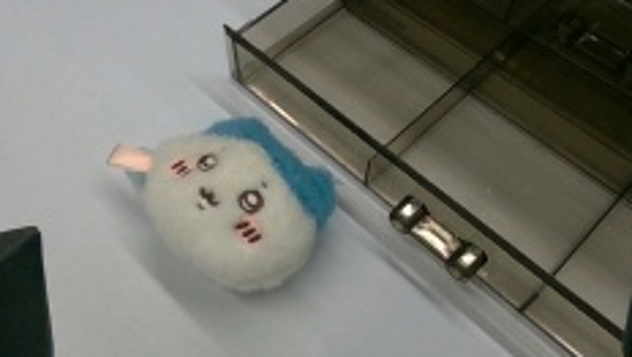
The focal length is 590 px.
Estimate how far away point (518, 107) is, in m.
0.245
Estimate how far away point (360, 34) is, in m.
0.269
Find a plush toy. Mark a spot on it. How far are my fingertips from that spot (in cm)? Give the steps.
Where the fingertips would meet: pixel (329, 243), depth ≈ 11.2 cm
Plush toy: pixel (241, 211), depth ≈ 18.6 cm
Ahead = object depth - fingertip depth = 18.6 - 11.2 = 7.4 cm
Right of the fingertips ≈ -2.2 cm
Down from the fingertips ≈ -0.6 cm
Straight-line distance = √(ahead² + right² + down²) = √(7.4² + (-2.2)² + (-0.6)²) = 7.7 cm
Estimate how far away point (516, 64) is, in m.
0.256
